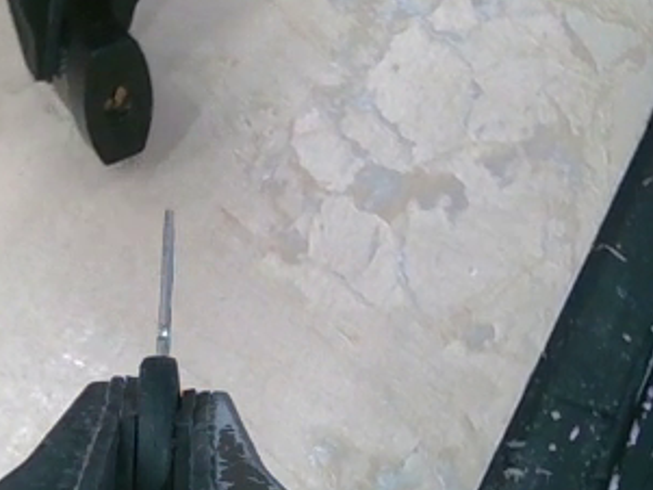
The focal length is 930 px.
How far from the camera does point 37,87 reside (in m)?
0.419

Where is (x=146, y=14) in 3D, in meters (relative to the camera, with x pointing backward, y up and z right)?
(-0.443, 0.111, -0.087)

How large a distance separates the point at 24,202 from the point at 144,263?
0.201 ft

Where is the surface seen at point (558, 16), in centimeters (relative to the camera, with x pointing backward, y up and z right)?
(-45.0, 10.6, 10.6)

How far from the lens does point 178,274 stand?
0.372 metres

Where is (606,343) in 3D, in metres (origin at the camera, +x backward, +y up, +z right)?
(-0.366, -0.037, 0.104)

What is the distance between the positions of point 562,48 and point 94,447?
0.376m

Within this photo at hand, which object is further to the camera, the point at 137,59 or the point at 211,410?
the point at 137,59

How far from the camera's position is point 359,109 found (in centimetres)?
41.8

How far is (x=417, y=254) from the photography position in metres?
0.381

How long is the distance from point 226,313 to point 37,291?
7.7 centimetres

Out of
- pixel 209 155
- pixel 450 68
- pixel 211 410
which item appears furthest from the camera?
pixel 450 68

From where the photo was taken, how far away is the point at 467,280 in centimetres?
37.6

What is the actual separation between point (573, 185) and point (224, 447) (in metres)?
0.317

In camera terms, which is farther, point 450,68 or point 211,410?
point 450,68

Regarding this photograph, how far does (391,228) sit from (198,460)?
0.285 m

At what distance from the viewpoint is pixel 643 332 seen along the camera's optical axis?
0.368 m

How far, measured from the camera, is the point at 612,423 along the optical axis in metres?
0.348

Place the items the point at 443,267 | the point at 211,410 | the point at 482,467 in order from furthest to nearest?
the point at 443,267
the point at 482,467
the point at 211,410

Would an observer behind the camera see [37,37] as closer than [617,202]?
Yes

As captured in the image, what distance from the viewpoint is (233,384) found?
349 millimetres

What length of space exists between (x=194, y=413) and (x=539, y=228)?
28.7 cm

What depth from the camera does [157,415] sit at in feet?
0.412
